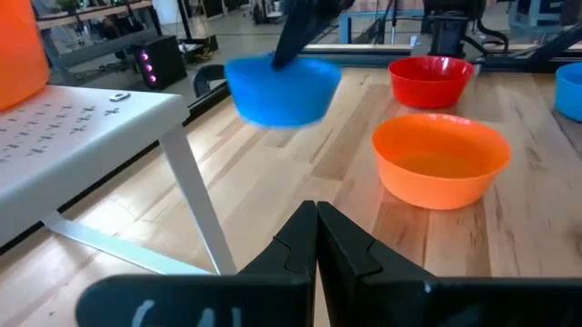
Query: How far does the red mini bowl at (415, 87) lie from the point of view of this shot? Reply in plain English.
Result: The camera sees the red mini bowl at (415, 87) at a depth of 423 mm.
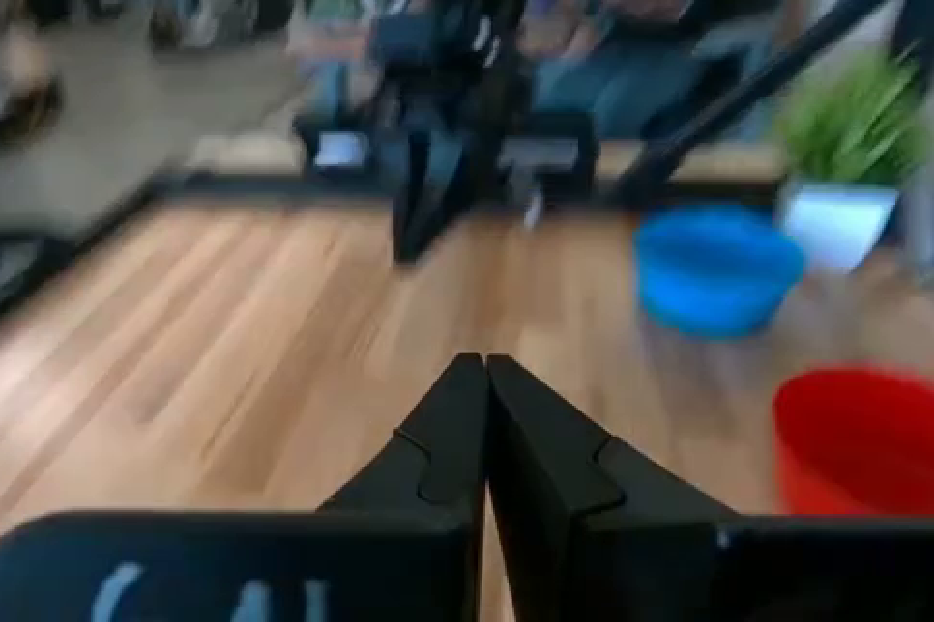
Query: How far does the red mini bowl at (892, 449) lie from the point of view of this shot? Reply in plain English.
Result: The camera sees the red mini bowl at (892, 449) at a depth of 343 mm.
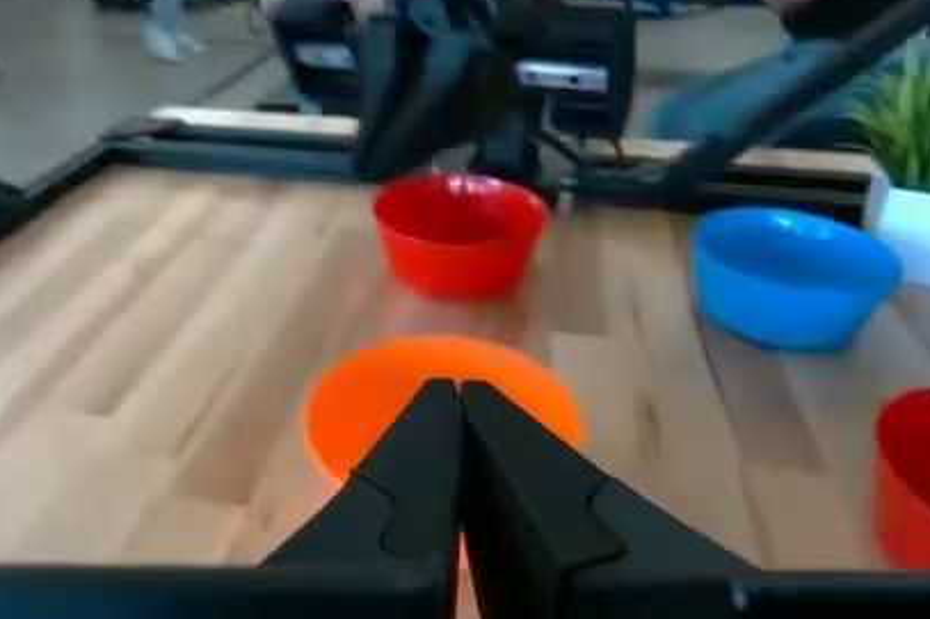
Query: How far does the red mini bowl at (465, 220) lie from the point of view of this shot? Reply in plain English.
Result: The camera sees the red mini bowl at (465, 220) at a depth of 552 mm.
